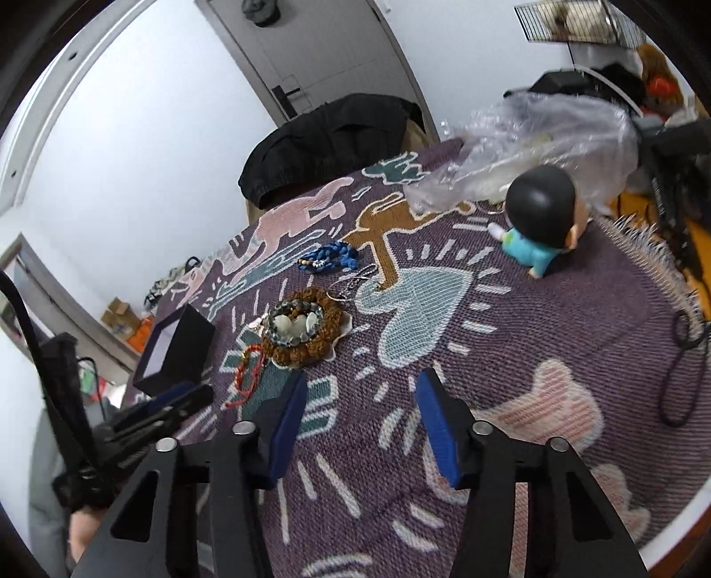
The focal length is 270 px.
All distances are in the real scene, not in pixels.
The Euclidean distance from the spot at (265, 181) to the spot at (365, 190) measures thirty-two centimetres.
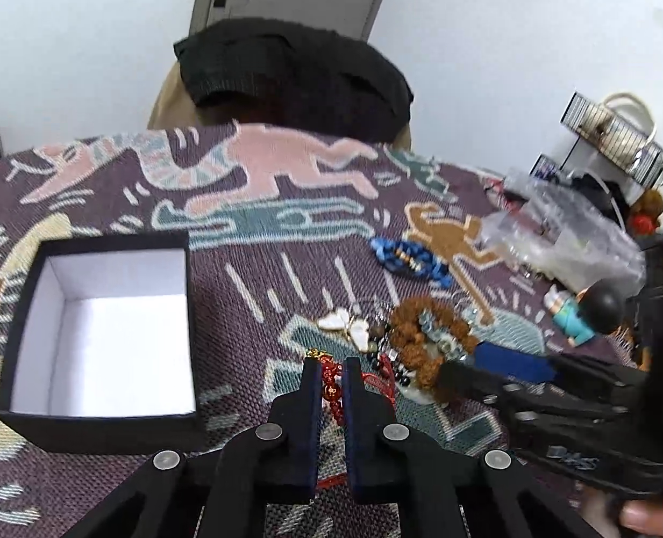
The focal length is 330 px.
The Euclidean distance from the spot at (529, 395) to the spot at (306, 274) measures nineteen centimetres.
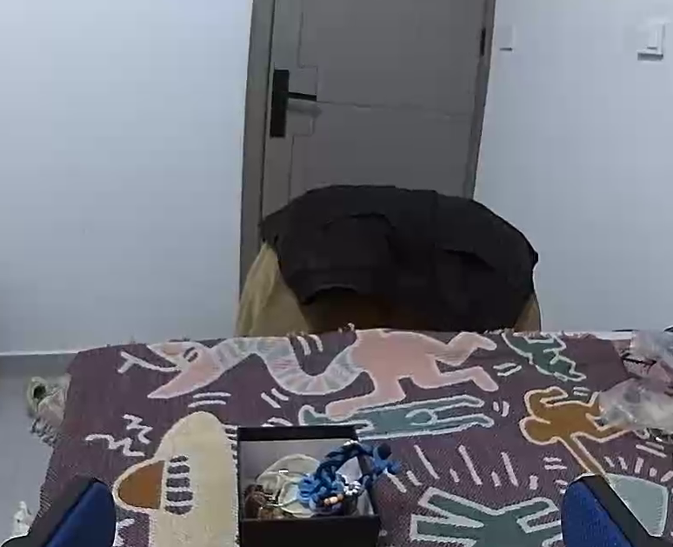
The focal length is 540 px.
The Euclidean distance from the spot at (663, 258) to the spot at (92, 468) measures one hundred twenty-six centimetres.
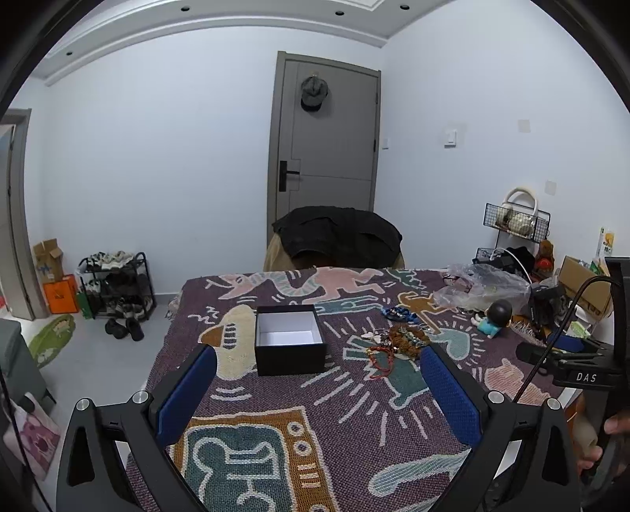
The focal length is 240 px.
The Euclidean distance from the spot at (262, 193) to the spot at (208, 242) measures fifty-six centimetres.
